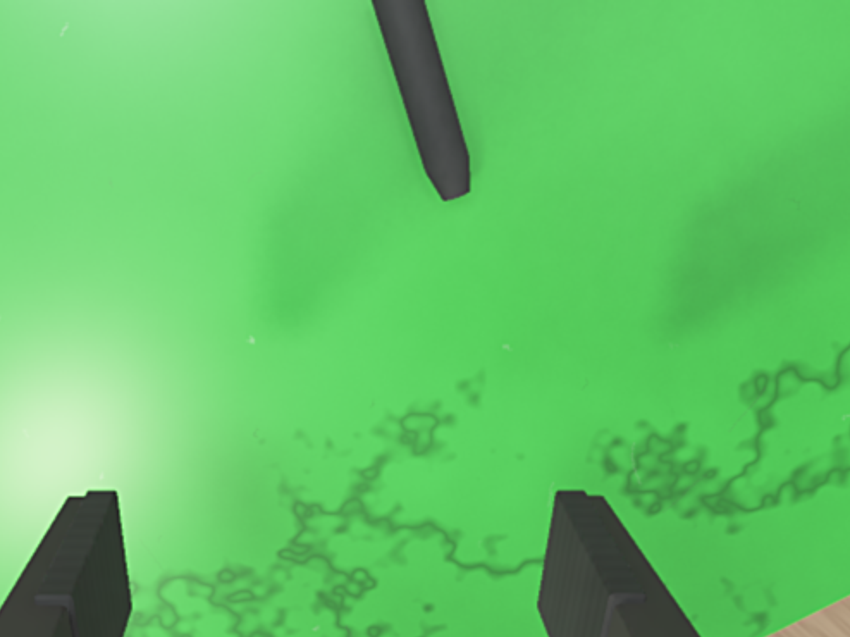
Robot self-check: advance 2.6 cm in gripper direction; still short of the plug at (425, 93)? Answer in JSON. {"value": true}
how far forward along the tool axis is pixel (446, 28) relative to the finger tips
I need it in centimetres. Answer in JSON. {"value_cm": 6.1}
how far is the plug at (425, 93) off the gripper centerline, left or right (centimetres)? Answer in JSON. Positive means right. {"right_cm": 1.9}
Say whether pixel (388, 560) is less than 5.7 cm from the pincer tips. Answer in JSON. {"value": false}
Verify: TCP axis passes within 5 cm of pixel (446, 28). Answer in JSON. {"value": false}
